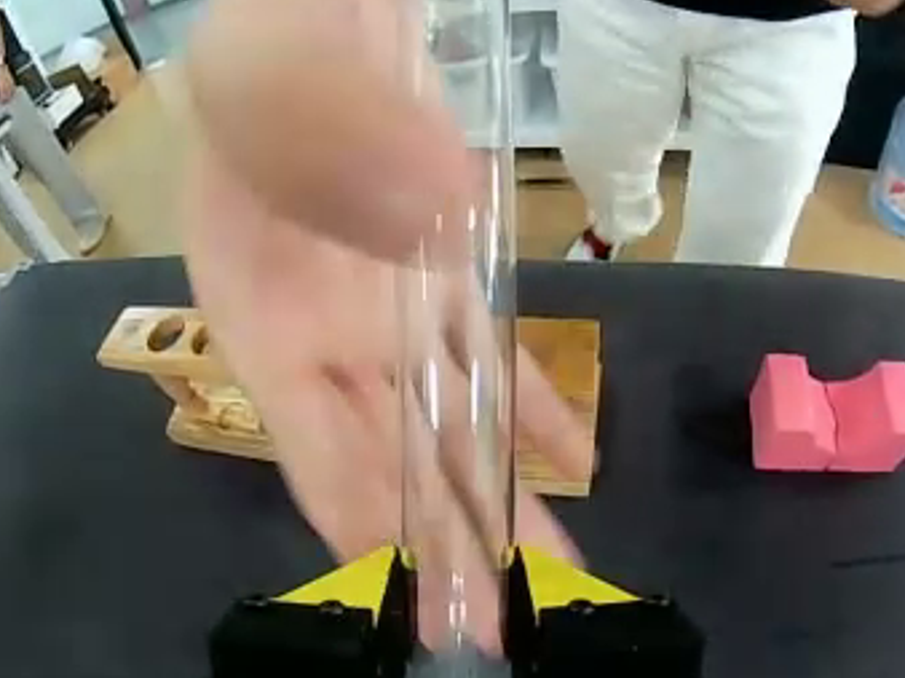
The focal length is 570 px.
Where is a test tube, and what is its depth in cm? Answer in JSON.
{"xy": [459, 282], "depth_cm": 10.1}
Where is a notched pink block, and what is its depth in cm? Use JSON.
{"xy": [791, 405], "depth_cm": 22.2}
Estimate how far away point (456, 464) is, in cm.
9.7
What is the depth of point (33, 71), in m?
2.432
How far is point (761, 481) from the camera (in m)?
0.240
